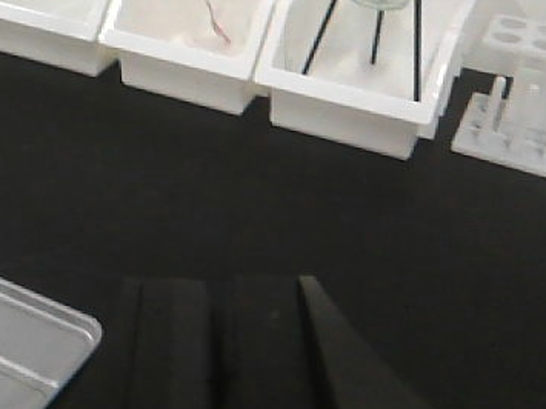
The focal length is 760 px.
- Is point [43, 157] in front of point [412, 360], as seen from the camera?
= no
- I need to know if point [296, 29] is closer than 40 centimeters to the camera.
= no
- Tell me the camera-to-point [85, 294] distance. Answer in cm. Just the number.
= 51
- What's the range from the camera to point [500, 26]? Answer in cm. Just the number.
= 68
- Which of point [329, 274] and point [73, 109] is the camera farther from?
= point [73, 109]
